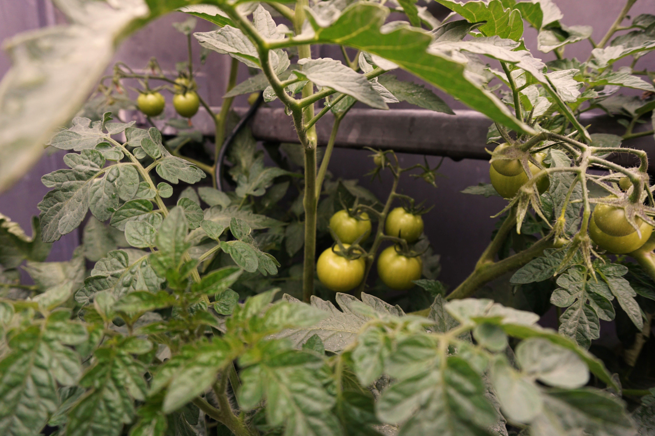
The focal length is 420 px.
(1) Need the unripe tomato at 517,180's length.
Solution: 3.9 centimeters
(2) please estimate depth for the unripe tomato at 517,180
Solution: 28.4 centimeters
